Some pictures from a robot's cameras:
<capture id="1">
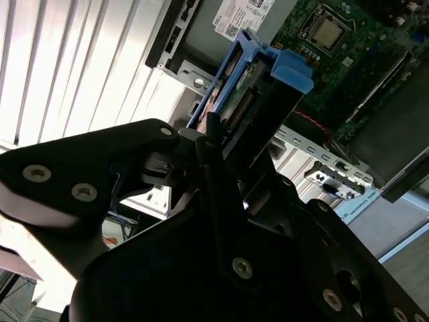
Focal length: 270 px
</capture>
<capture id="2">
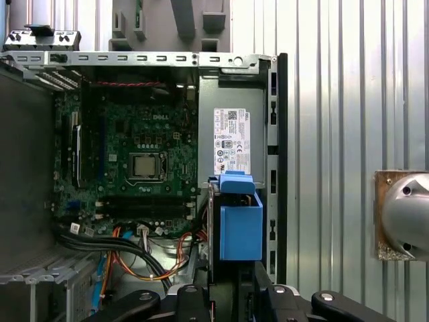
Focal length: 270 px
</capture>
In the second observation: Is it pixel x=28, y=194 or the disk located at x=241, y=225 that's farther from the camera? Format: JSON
{"estimate": "pixel x=28, y=194"}
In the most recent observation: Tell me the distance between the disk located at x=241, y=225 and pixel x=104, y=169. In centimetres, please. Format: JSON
{"estimate_cm": 38.0}
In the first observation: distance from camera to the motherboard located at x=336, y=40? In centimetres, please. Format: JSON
{"estimate_cm": 39.1}
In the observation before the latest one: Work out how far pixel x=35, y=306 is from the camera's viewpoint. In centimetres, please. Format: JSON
{"estimate_cm": 199.5}
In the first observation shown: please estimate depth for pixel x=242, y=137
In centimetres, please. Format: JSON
{"estimate_cm": 13.0}
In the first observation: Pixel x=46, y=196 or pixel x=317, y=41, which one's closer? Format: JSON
{"estimate": "pixel x=46, y=196"}
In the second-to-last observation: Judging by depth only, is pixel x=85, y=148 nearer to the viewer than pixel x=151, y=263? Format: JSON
{"estimate": false}
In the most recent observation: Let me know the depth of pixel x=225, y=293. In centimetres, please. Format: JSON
{"estimate_cm": 13.0}
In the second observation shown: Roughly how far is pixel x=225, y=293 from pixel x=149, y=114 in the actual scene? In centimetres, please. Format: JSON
{"estimate_cm": 37.1}
